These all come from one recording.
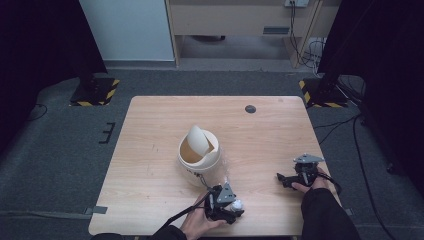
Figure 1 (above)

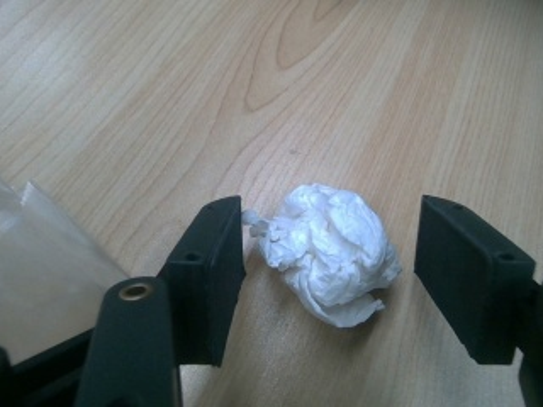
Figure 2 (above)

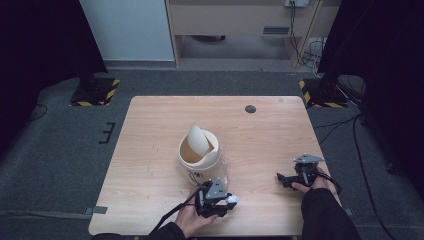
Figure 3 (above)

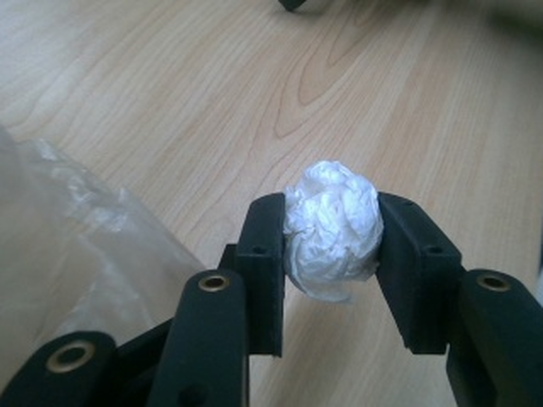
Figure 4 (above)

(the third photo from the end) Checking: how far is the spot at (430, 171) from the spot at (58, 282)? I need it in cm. 12.9
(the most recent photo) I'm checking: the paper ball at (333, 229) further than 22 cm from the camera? no
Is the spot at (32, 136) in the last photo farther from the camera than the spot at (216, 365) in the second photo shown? yes
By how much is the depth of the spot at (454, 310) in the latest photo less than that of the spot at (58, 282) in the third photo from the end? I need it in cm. 4.0
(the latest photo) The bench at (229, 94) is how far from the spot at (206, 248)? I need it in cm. 9.5
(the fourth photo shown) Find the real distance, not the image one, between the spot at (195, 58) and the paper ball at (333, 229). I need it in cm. 17.4
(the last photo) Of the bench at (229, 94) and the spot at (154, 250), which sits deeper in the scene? bench at (229, 94)
